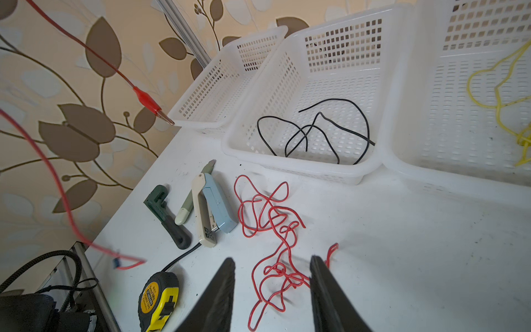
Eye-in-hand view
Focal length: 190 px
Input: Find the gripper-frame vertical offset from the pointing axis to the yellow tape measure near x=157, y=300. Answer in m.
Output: down: 0.235 meters
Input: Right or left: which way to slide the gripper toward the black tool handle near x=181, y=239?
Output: left
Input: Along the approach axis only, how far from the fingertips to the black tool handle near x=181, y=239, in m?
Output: 0.216 meters
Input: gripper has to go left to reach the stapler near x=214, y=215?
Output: yes
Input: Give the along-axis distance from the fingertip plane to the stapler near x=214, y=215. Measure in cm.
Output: 20.8 centimeters
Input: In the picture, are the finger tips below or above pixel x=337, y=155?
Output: below
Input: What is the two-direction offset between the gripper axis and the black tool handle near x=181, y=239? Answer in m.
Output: left: 0.184 meters, then down: 0.220 meters
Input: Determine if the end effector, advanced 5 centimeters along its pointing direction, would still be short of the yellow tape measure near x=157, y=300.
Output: yes
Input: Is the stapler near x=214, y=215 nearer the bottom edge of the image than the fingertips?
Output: no
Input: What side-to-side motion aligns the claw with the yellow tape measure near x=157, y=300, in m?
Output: left: 0.183 meters
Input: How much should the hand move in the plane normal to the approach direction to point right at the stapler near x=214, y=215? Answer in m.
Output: left: 0.104 meters, then down: 0.153 meters
